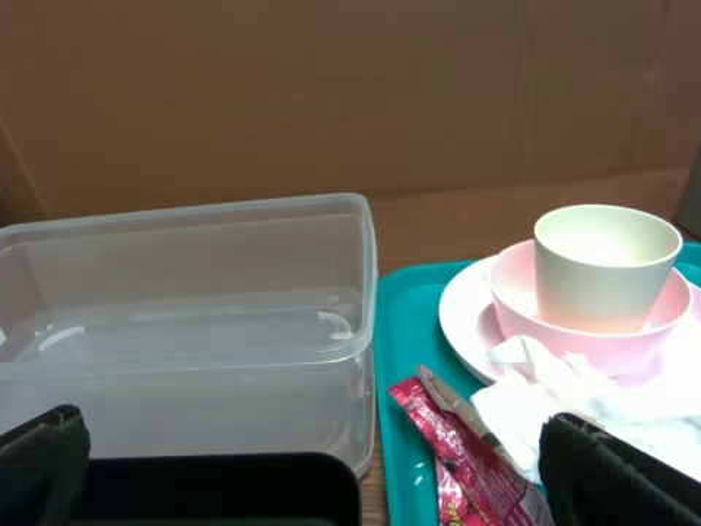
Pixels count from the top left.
1. How far laterally do the gripper fingers have to travel to be aligned with the red wrapper seen at 508,503? Answer in cm.
9.0 cm to the right
2. How far laterally do the gripper fingers have to travel to be aligned with the pink dish seen at 618,352? Answer in cm.
17.2 cm to the right
3. Teleop check — nudging the hand 6 cm forward, would it still be short of the pink dish seen at 618,352? Reply YES or NO.
YES
4. Does the TCP fall short of the red wrapper seen at 508,503 after 3 cm along its heading? Reply YES or NO.
YES
